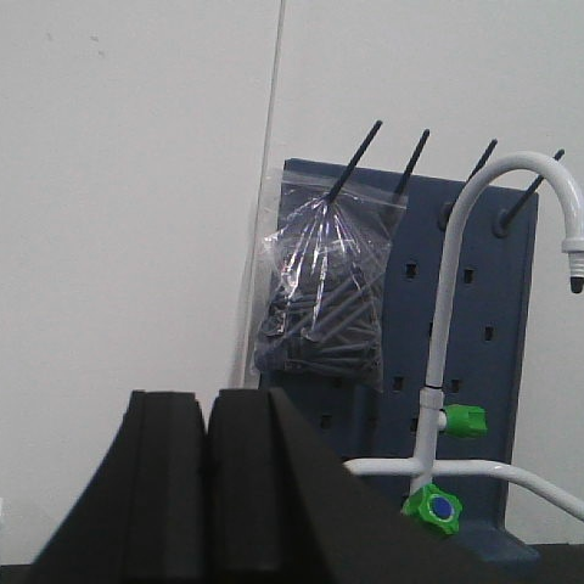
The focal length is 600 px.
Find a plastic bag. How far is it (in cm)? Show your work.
Position in the image: (329, 252)
Edges: (313, 372), (338, 193)
Apparent span = sqrt((338 - 313)**2 + (372 - 193)**2) = 181 px
True span ~ 23.4 cm
Distance from the camera = focal length * true span / apparent span = 600 * 23.4 / 181 = 77.6 cm
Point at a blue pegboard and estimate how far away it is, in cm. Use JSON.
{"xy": [364, 422], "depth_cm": 83.7}
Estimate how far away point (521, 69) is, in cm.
87.9
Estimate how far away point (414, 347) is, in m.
0.847
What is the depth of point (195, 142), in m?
0.777
